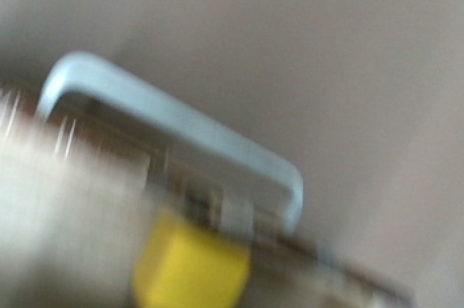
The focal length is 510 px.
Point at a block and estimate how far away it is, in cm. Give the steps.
Position in the image: (189, 281)
Endpoints: (138, 259), (236, 304)
Size in pixels = √((236 - 138)² + (304 - 259)²) = 108 px
Physical size ≈ 6.8 cm
Depth = focal length × physical size / size in pixels = 510 × 6.8 / 108 = 32.1 cm
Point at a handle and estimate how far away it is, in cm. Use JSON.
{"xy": [173, 129], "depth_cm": 44.1}
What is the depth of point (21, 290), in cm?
32.0
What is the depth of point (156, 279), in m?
0.292
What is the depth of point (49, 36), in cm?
40.3
